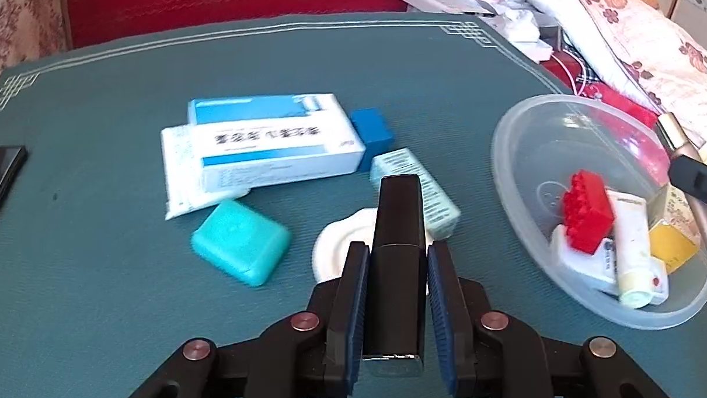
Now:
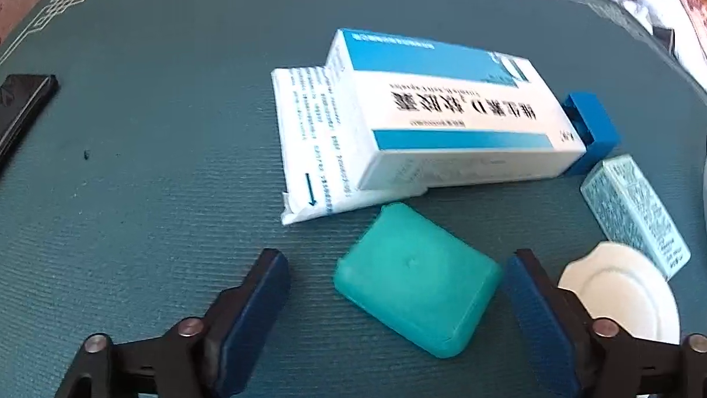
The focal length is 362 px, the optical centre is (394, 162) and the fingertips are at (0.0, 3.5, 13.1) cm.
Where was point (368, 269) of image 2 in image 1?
[207, 236]
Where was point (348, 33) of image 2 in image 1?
[197, 102]
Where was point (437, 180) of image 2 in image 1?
[249, 183]
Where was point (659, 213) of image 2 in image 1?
[426, 185]
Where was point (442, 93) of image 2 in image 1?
[248, 130]
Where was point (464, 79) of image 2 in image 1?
[268, 118]
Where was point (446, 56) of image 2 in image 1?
[259, 105]
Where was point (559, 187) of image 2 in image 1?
[353, 178]
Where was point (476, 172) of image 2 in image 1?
[274, 175]
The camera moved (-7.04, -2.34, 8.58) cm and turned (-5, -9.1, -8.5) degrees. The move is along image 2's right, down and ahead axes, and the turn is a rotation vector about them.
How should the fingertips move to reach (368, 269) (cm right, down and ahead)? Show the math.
In image 1: (207, 236)
Lens distortion: too large to triangulate
Estimated depth: about 11.2 cm
Right of the camera = (x - centre x) * depth / focal length = (368 - 394) * 11.2 / 362 = -0.8 cm
Down from the camera = (y - centre y) * depth / focal length = (269 - 162) * 11.2 / 362 = 3.3 cm
From the fingertips = (right, down, depth) - fingertips = (-0.8, 3.3, 11.2) - (0.0, 3.5, 13.1) = (-0.8, -0.2, -1.9) cm
Would closing now pinch that exact spot? yes
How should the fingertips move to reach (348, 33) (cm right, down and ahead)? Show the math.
In image 1: (197, 102)
Lens distortion: too large to triangulate
Estimated depth: about 13.9 cm
Right of the camera: about -1.8 cm
Down from the camera: about -5.2 cm
From the fingertips = (right, down, depth) - fingertips = (-1.8, -5.2, 13.9) - (0.0, 3.5, 13.1) = (-1.8, -8.7, 0.8) cm
Would closing now pinch that exact spot? no
